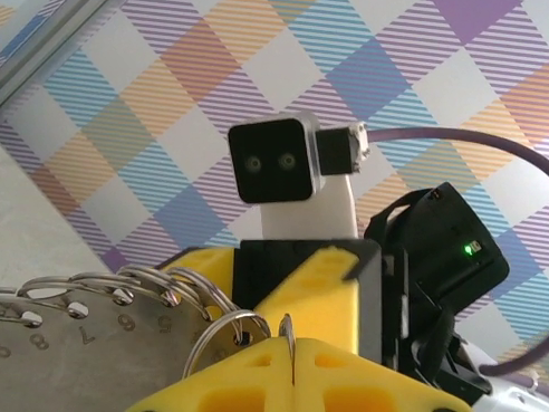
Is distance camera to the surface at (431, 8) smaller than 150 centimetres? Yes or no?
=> Yes
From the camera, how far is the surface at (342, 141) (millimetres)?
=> ~204 millimetres
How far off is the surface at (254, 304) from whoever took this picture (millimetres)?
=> ~214 millimetres
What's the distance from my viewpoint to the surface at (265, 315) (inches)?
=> ~5.1 inches
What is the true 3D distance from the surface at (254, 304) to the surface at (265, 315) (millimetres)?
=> ~87 millimetres
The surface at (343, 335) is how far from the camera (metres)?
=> ~0.136 metres
